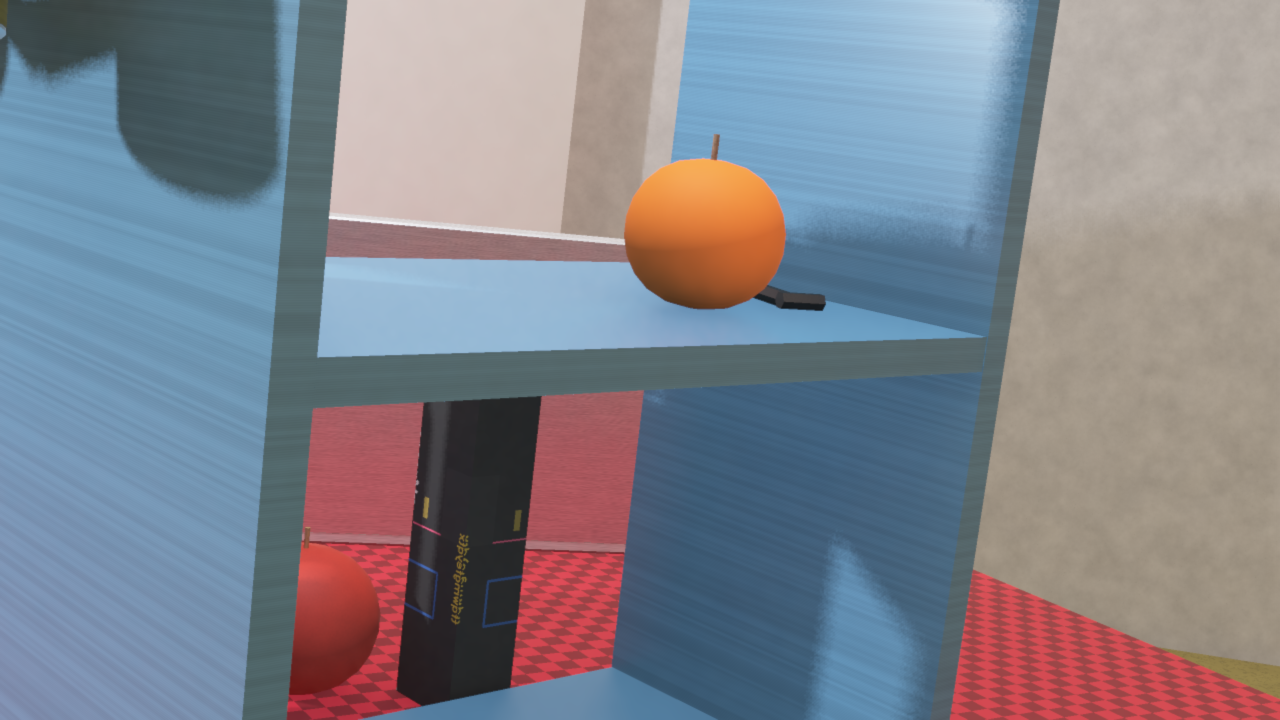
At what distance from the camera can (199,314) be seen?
0.475 metres

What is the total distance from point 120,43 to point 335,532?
1.900ft

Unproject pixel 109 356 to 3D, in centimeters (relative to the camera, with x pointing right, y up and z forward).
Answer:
(-16.6, 0.1, 51.8)

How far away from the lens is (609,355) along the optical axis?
53.2 centimetres

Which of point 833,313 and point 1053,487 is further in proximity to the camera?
point 1053,487

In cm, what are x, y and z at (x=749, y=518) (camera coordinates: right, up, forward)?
(5.1, -7.4, 77.2)

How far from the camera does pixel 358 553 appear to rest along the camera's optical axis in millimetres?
1036

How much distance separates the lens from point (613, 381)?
0.536m

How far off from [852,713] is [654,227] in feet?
0.808

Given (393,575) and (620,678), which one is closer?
(620,678)

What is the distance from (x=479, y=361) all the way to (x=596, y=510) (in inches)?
23.40

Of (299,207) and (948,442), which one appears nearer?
(299,207)

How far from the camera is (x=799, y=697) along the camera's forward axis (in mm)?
752

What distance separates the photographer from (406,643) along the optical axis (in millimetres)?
809

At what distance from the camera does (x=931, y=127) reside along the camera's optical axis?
2.264 ft

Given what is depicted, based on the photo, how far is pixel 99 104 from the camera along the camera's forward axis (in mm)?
518

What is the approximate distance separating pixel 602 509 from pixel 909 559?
1.324ft
